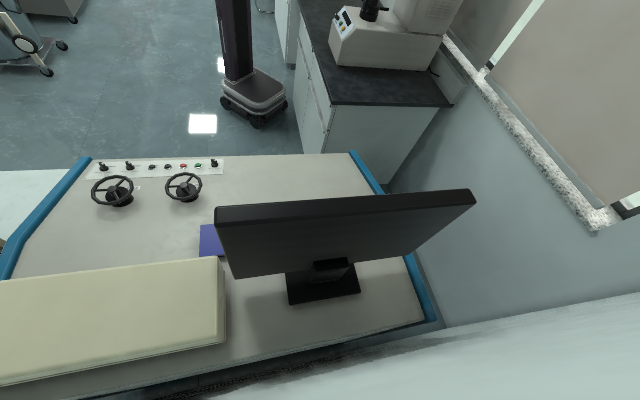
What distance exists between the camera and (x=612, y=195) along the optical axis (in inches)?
31.85

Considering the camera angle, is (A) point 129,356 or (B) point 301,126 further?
(B) point 301,126

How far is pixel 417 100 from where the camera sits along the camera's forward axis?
1305mm

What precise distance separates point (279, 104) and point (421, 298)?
1870mm

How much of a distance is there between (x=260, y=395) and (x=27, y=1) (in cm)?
367.7

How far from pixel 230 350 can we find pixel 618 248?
1.147m

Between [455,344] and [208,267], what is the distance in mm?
475

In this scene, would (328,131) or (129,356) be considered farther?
(328,131)

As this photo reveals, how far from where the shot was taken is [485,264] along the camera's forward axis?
1.241m

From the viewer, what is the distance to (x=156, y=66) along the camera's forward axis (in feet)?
7.624

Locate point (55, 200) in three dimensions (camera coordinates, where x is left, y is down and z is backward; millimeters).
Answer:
(728, 1, -700)

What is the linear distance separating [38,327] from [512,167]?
1.485 metres

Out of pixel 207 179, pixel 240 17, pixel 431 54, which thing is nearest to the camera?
pixel 207 179

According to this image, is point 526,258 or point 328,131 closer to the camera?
point 526,258

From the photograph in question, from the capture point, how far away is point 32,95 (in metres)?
1.903

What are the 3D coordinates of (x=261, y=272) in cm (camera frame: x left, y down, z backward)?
(12.9, 16.0, -56.1)

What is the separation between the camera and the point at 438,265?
1566 millimetres

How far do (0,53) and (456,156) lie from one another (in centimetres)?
318.5

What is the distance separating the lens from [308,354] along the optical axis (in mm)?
1330

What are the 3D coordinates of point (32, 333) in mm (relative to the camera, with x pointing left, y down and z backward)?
(473, 220, -419)

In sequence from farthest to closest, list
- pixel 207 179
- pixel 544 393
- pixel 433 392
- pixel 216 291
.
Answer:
1. pixel 207 179
2. pixel 216 291
3. pixel 433 392
4. pixel 544 393

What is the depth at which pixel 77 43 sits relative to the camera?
2300 mm

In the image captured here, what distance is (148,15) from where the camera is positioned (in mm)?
2741
